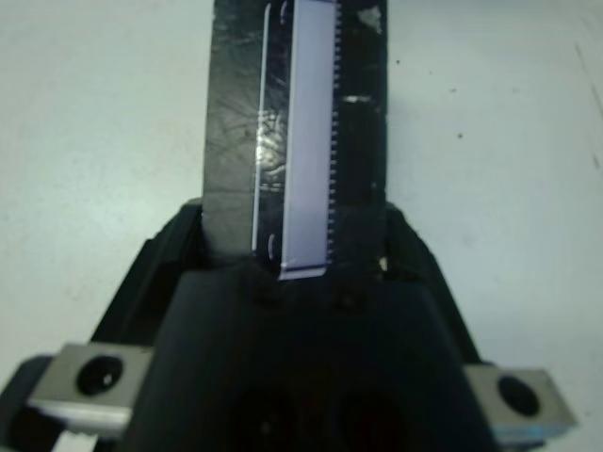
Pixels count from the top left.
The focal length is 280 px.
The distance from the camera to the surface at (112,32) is fourteen centimetres.
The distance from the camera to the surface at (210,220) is nine centimetres.
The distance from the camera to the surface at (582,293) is thirteen centimetres.
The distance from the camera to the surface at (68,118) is thirteen centimetres.
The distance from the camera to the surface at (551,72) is fifteen centimetres.
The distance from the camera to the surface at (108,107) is thirteen centimetres.
